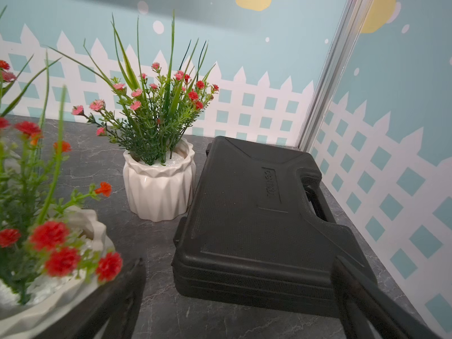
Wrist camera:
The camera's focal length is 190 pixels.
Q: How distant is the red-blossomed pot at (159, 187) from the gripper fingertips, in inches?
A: 6.4 in
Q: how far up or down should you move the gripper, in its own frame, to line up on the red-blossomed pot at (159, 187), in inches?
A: 1.3 in down
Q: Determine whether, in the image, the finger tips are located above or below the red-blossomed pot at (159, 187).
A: below
